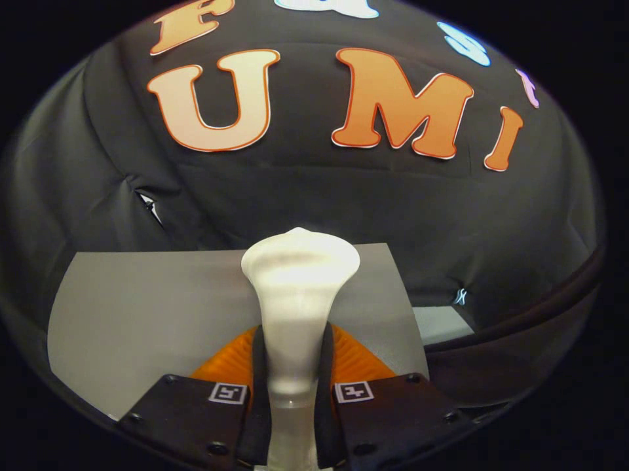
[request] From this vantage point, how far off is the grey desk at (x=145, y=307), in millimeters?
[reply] ~167 mm
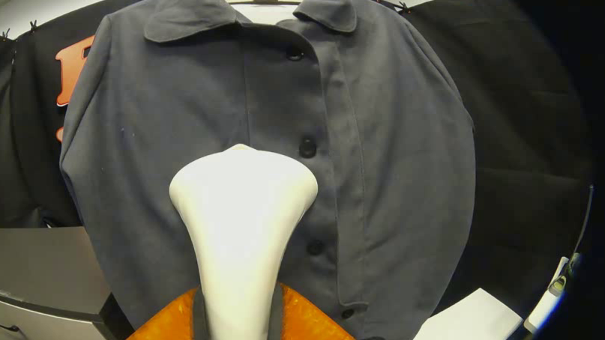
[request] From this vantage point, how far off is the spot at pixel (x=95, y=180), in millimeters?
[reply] ~140 mm
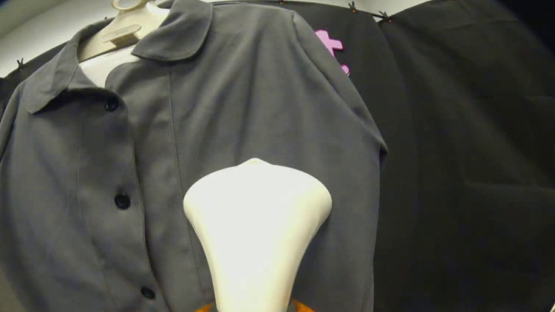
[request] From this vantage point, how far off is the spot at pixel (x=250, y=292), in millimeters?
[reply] ~102 mm
